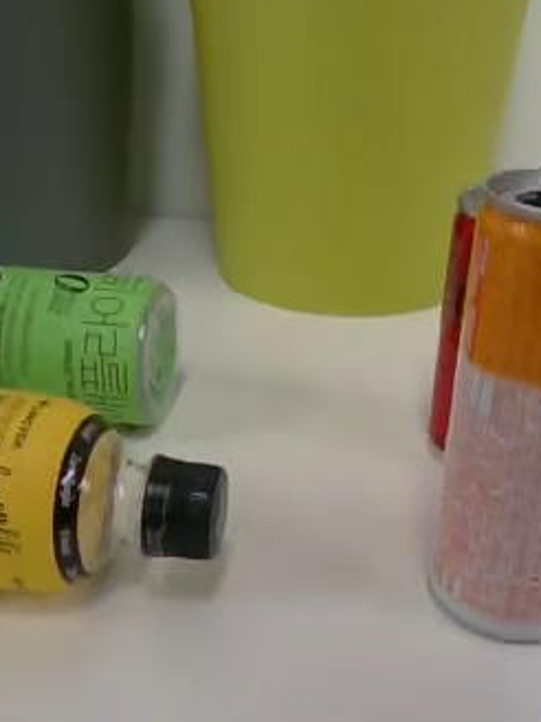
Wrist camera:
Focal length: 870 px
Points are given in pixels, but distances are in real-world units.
The distance from the spot at [185, 78] to the spot at [106, 595] is 42.9 centimeters.
Between the spot at [106, 595] and the spot at [60, 97], the one closer to the camera is the spot at [106, 595].
A string stretched from the spot at [381, 313] to the spot at [78, 27] would measure 22.7 centimeters.
The range from the camera to the spot at [139, 342] is 34.5 centimeters.
